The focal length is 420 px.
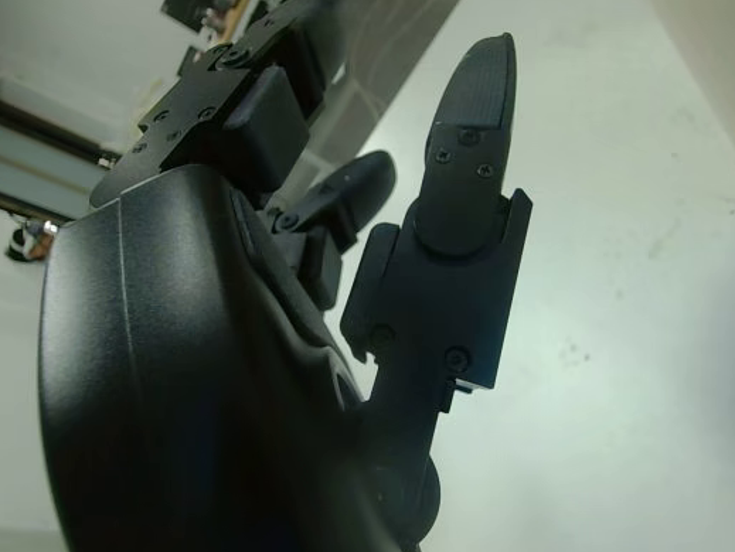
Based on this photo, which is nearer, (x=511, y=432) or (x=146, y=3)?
(x=511, y=432)

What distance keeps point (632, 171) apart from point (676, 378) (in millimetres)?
102

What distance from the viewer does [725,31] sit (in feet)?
0.289

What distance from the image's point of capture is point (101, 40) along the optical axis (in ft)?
9.740

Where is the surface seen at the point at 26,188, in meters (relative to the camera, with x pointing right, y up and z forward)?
(-2.420, 0.618, 2.953)

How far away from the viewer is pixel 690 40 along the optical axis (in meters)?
0.098

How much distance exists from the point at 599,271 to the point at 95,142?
4125 mm

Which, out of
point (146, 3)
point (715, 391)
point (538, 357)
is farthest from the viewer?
point (146, 3)

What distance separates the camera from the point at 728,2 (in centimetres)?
8.2

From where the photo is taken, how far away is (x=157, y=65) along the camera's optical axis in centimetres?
305.3

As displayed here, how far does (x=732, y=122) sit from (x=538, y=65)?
18.5 centimetres

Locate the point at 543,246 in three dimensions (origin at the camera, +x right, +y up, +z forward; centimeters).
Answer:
(10.0, 1.7, 24.1)

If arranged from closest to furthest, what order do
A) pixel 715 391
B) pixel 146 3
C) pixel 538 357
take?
pixel 715 391, pixel 538 357, pixel 146 3

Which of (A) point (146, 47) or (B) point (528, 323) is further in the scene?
(A) point (146, 47)

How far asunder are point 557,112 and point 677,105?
67mm

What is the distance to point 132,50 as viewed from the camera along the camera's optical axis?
2998 millimetres

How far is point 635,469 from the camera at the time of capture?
178mm

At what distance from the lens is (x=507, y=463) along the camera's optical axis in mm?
223

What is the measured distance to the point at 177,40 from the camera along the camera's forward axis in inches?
115.98

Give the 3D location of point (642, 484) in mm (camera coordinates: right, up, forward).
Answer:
(115, -87, 175)

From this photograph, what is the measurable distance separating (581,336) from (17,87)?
4.315 metres

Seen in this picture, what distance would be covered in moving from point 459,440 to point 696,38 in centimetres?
21.8

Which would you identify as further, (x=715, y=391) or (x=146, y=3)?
(x=146, y=3)
